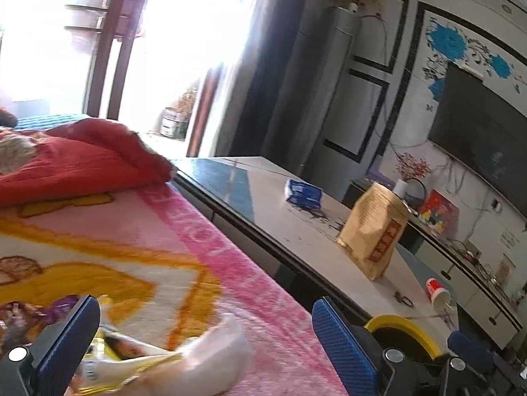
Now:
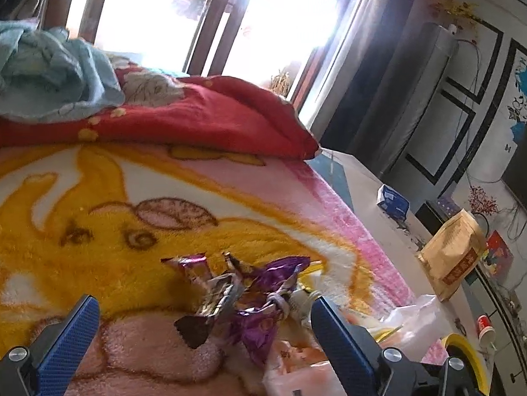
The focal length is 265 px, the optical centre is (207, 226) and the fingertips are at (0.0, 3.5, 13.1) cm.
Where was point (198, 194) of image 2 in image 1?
[33, 247]
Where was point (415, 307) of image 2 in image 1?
[212, 330]
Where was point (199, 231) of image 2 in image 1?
[24, 282]
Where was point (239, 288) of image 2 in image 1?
[20, 326]
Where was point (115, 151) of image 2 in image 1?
out of view
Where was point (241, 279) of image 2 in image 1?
[27, 320]
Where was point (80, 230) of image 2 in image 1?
out of view
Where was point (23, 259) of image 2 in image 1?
out of view
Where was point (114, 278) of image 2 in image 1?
out of view
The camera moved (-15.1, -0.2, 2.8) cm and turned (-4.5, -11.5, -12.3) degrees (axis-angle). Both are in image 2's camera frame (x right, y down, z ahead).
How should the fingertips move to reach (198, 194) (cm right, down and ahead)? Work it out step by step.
Same point in image 1: (33, 247)
Lens distortion: too large to triangulate
Depth ≈ 29.3 cm
Right of the camera = (x - centre x) × depth / focal length = (198 - 207) × 29.3 / 265 = -1.0 cm
Down from the camera = (y - centre y) × depth / focal length = (194 - 226) × 29.3 / 265 = -3.5 cm
Offset = (right, down, depth) - fingertips = (-1.0, -3.5, 29.3) - (0.0, 3.5, 13.1) = (-1.0, -7.0, 16.2) cm
Between the fingers? no
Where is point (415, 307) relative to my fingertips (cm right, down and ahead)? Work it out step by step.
Same point in image 1: (212, 330)
Lens distortion: too large to triangulate
Depth ≈ 16.5 cm
Right of the camera ≈ 17.7 cm
Down from the camera ≈ 6.9 cm
Offset = (right, down, depth) - fingertips = (17.7, 6.9, 16.5) - (0.0, 3.5, 13.1) = (17.7, 3.4, 3.4) cm
Between the fingers? no
